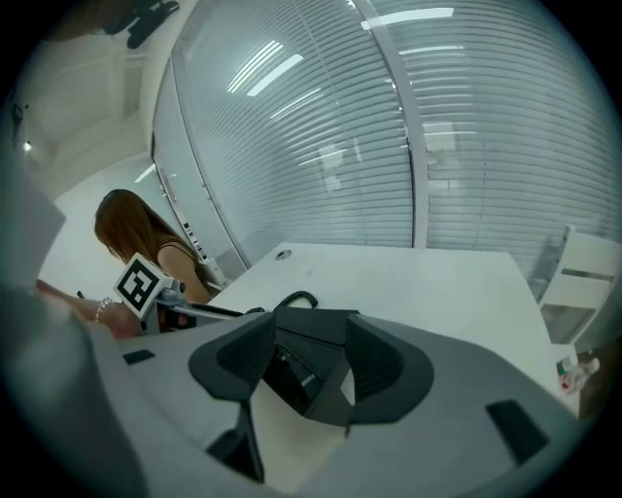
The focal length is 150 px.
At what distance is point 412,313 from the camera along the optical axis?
0.219m

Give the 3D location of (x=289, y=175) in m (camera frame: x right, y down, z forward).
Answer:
(-0.081, -0.251, 0.490)

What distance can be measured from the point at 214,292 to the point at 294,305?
0.428m

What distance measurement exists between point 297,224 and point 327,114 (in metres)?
0.397

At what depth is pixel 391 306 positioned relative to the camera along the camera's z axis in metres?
0.247

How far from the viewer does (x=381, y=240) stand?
447 mm

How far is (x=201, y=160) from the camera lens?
0.724 meters

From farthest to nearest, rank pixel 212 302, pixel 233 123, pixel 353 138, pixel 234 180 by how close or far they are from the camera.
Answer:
pixel 234 180 > pixel 233 123 > pixel 212 302 > pixel 353 138

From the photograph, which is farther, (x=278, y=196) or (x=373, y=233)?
(x=278, y=196)

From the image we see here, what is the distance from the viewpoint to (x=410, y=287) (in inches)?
10.47

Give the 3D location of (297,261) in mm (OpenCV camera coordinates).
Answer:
(-46, 49, 477)

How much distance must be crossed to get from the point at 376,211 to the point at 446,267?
9.43 inches

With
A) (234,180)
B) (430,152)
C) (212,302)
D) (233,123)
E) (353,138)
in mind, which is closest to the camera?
(430,152)

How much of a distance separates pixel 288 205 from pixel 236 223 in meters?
0.472

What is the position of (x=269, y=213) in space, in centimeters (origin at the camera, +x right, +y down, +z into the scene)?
(-19.2, -14.9, 64.7)

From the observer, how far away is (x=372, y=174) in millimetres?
358

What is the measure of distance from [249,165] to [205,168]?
46.3 centimetres

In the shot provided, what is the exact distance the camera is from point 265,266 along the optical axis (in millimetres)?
502

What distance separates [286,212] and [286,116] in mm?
351

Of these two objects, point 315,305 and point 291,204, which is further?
point 291,204

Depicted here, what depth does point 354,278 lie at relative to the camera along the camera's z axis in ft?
1.112

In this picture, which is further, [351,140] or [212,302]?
[212,302]

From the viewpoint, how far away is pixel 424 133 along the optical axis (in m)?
0.226
